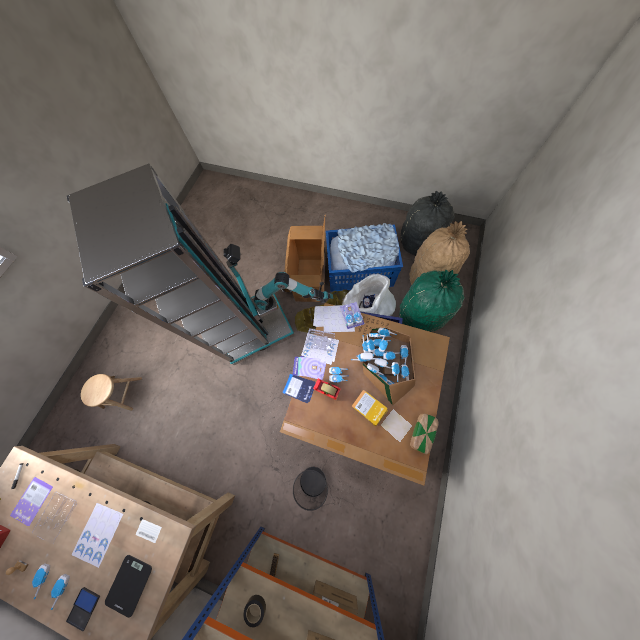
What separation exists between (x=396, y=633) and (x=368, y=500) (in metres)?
0.80

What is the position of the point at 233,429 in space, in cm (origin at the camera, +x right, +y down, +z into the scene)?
(-78.3, 99.1, 236.8)

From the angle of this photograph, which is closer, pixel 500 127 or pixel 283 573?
pixel 283 573

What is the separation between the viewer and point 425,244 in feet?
7.43

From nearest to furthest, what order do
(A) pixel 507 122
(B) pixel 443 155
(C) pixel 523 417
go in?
(C) pixel 523 417
(A) pixel 507 122
(B) pixel 443 155

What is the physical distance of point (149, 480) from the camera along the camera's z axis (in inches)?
80.42

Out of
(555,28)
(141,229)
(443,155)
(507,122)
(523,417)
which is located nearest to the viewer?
(141,229)

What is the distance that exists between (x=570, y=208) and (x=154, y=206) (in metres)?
2.23

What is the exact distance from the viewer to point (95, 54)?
6.907 feet

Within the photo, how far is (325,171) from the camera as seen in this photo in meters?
2.97

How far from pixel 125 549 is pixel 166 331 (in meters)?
1.82

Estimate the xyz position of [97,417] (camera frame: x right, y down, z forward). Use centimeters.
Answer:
(-210.6, 92.3, 247.7)

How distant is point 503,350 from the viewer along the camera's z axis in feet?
5.90

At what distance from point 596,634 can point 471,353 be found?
5.502 ft

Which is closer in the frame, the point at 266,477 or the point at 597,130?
the point at 597,130

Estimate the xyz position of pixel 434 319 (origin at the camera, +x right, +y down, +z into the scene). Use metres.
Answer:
(0.938, -0.004, 2.144)

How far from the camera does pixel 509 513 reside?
1.32m

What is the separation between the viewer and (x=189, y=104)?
274.8 cm

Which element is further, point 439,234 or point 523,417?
point 439,234

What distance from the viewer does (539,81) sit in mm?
1768

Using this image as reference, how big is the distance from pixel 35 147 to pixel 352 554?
3.85 meters

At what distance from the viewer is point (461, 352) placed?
8.104 ft

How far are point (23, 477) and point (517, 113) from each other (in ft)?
13.59
